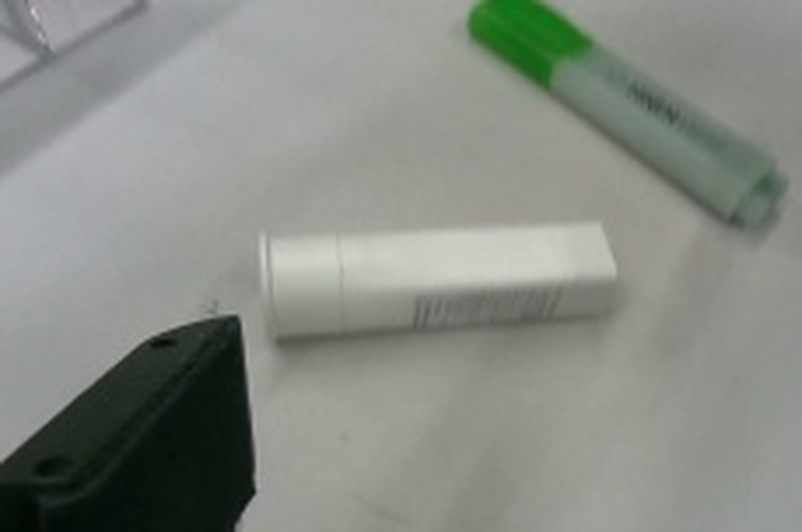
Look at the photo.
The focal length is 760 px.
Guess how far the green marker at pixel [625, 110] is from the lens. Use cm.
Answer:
24.3cm
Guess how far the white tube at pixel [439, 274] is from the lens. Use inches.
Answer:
7.3in
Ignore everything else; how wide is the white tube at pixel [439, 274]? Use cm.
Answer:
2.5cm
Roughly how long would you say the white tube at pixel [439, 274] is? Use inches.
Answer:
3.5in
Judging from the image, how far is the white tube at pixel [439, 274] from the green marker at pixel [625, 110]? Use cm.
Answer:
9.7cm
